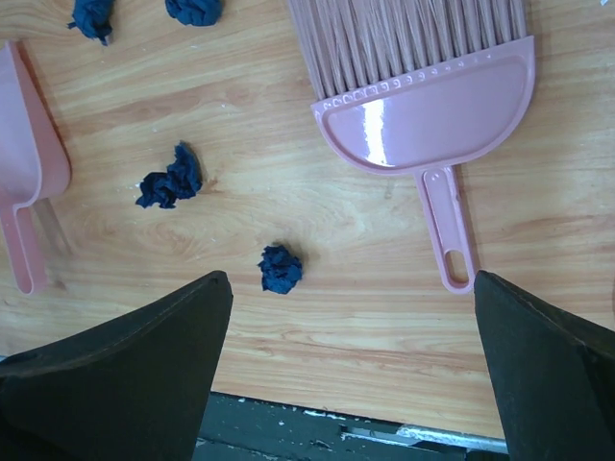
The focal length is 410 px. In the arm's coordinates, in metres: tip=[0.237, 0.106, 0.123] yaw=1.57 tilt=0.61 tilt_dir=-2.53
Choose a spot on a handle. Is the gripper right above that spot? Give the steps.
Handle: pixel (436, 184)
Going straight down, the gripper lands at: (415, 190)
Gap right in the image ≈ 0.013 m
Gap up in the image ≈ 0.005 m
Image right, in the arm's axes = (cos(yaw), sin(yaw)) = (cos(1.57), sin(1.57)) = (0.001, 1.000)
Image up, in the arm's axes = (-sin(yaw), cos(yaw)) = (-1.000, 0.001)
Move = gap right * image right + gap up * image up = 0.013 * (0.001, 1.000) + 0.005 * (-1.000, 0.001) = (-0.005, 0.013) m
Goal = tip + move = (0.237, 0.106) + (-0.005, 0.013) = (0.232, 0.119) m
Length of the move = sqrt((-0.005)^2 + 0.013^2) = 0.014 m
Lined up (within 0.02 m)? 0.014 < 0.02, so yes
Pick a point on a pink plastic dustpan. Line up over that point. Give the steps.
Pink plastic dustpan: pixel (7, 153)
Going straight down, the gripper lands at: (415, 190)
Gap right in the image ≈ -0.392 m
Gap up in the image ≈ -0.004 m
Image right, in the arm's axes = (cos(yaw), sin(yaw)) = (cos(1.57), sin(1.57)) = (0.001, 1.000)
Image up, in the arm's axes = (-sin(yaw), cos(yaw)) = (-1.000, 0.001)
Move = gap right * image right + gap up * image up = -0.392 * (0.001, 1.000) + (-0.004) * (-1.000, 0.001) = (0.004, -0.392) m
Goal = tip + move = (0.237, 0.106) + (0.004, -0.392) = (0.241, -0.286) m
Length of the move = sqrt(0.004^2 + (-0.392)^2) = 0.392 m
Lined up already (within 0.02 m)? 0.392 >= 0.02, so no
